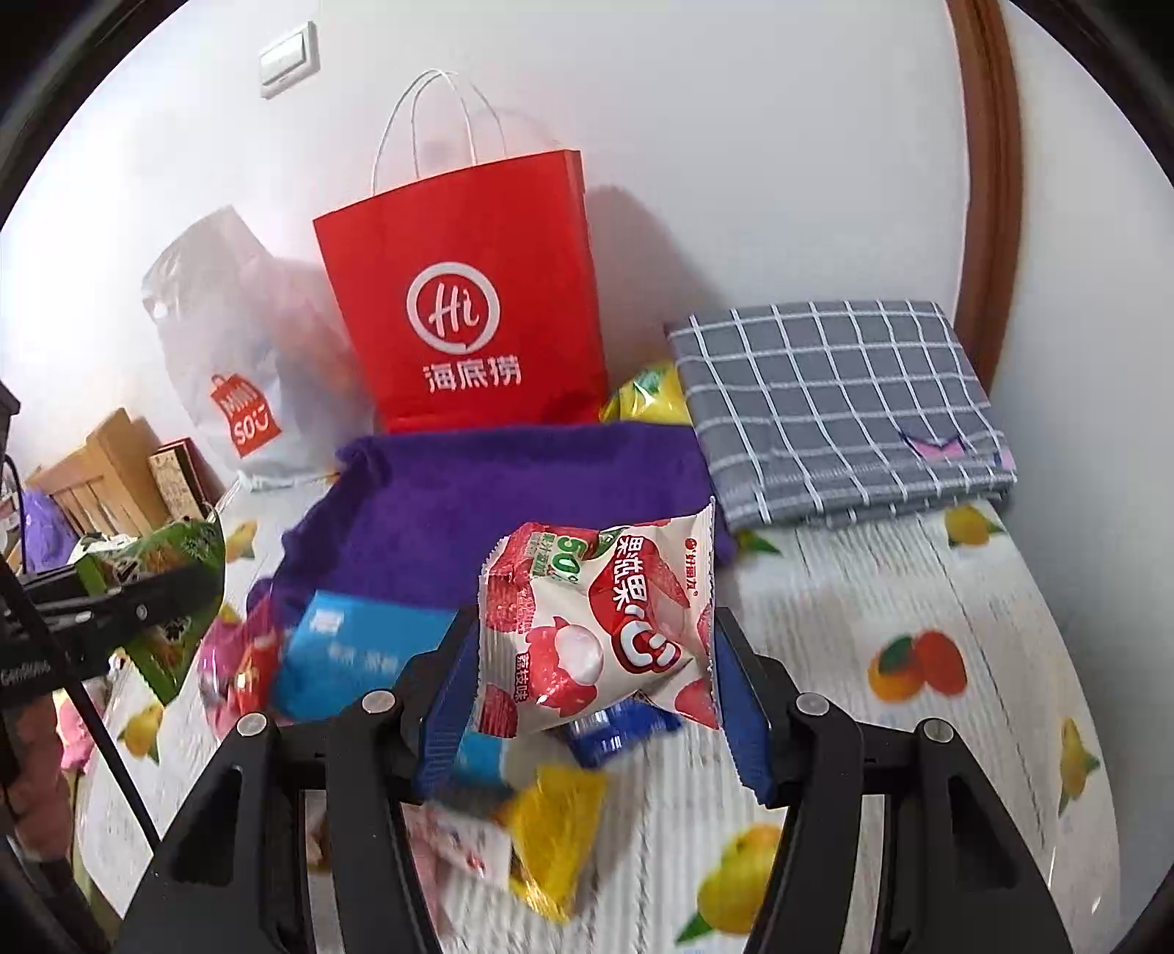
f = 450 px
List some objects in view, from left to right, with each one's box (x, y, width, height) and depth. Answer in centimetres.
purple towel: [273, 422, 439, 203]; 37.8 cm
blue box: [274, 591, 230, 195]; 21.7 cm
red paper bag: [314, 150, 293, 281]; 33.4 cm
yellow snack packet: [500, 765, 108, 158]; 15.8 cm
yellow snack packet: [599, 361, 92, 64]; 40.3 cm
gray checkered cloth: [668, 300, 348, 231]; 36.4 cm

